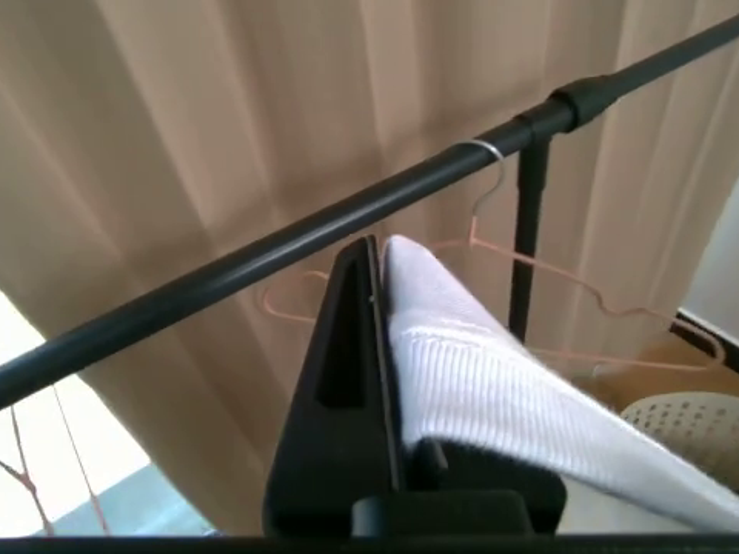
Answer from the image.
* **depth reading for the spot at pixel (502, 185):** 0.8 m
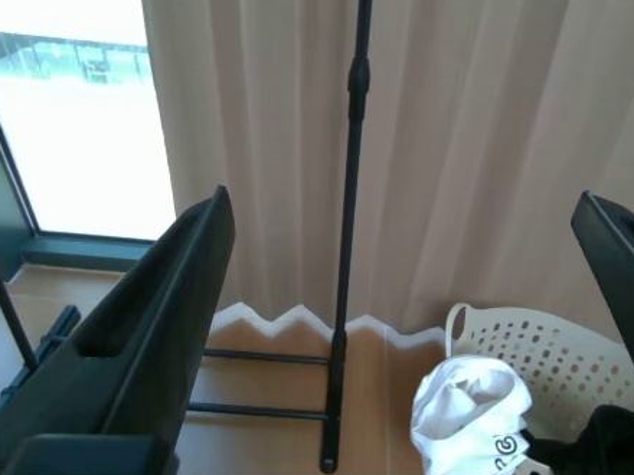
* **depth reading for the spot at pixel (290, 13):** 0.9 m
